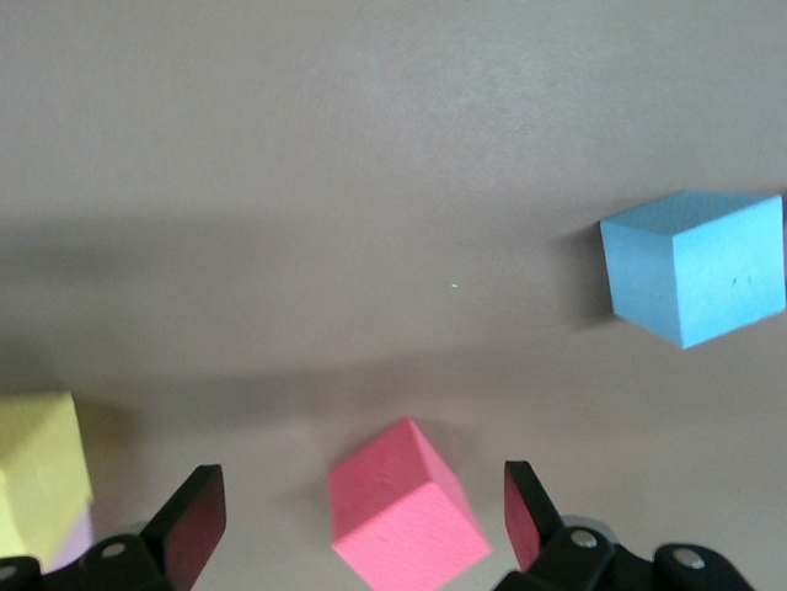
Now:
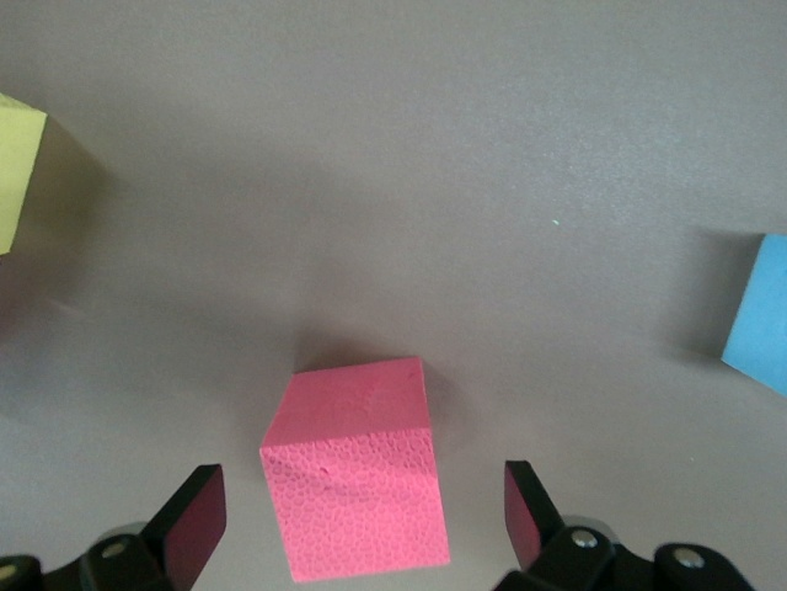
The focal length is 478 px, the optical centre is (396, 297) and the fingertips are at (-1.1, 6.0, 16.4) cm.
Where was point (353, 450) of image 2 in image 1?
[393, 518]
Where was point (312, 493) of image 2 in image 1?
[381, 556]
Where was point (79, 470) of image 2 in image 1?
out of view
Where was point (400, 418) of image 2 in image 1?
[412, 480]
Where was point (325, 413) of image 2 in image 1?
[363, 498]
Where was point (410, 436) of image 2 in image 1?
[424, 492]
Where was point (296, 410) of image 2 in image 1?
[344, 504]
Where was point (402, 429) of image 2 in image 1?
[417, 490]
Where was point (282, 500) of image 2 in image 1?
[365, 570]
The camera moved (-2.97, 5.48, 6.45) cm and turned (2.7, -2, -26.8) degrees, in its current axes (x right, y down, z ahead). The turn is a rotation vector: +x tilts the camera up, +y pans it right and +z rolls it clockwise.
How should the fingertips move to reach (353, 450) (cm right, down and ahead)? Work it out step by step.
In image 1: (393, 518)
Lens distortion: small
Without the rotation = (393, 518) rotated by (-2.7, 2, 26.8) degrees = (303, 522)
Disparity in y = 522 - 450 = 72 px
Pixels from centre = 522 - 297 = 225 px
Depth = (focal length · move down - pixels from centre · move ahead) / disparity = (478 · 5.48 - 225 · 6.45) / 72 = (2619.44 - 1451.25) / 72 = 1168.19 / 72 = 16.2 cm
Right of the camera = (x - centre x) · depth / focal length = (353 - 396) · 16.2 / 478 = -1.5 cm
Down from the camera = (y - centre y) · depth / focal length = (450 - 297) · 16.2 / 478 = 5.2 cm
From the fingertips = (right, down, depth) - fingertips = (-1.5, 5.2, 16.2) - (-1.1, 6.0, 16.4) = (-0.4, -0.8, -0.2) cm
Between the fingers? yes
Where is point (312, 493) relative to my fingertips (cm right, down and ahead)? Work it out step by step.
In image 1: (381, 556)
Lens distortion: small
Without the rotation = (381, 556) rotated by (-2.7, 2, 26.8) degrees = (274, 552)
Disparity in y = 552 - 493 = 59 px
Pixels from centre = 552 - 297 = 255 px
Depth = (focal length · move down - pixels from centre · move ahead) / disparity = (478 · 5.48 - 255 · 6.45) / 59 = (2619.44 - 1644.75) / 59 = 974.69 / 59 = 16.5 cm
Right of the camera = (x - centre x) · depth / focal length = (312 - 396) · 16.5 / 478 = -2.9 cm
Down from the camera = (y - centre y) · depth / focal length = (493 - 297) · 16.5 / 478 = 6.8 cm
From the fingertips = (right, down, depth) - fingertips = (-2.9, 6.8, 16.5) - (-1.1, 6.0, 16.4) = (-1.8, 0.8, 0.1) cm
Between the fingers? yes
